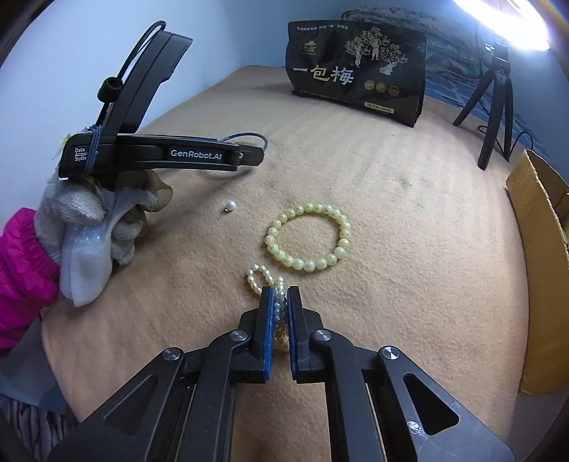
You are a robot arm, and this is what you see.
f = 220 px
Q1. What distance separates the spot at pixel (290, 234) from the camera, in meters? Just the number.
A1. 0.162

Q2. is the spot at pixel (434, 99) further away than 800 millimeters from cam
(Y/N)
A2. N

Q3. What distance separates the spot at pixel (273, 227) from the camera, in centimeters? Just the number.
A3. 16.4

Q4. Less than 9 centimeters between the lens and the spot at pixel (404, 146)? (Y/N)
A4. N

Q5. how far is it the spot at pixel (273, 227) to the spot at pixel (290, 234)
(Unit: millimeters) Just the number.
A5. 14

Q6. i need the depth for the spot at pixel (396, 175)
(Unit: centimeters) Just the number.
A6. 18.7

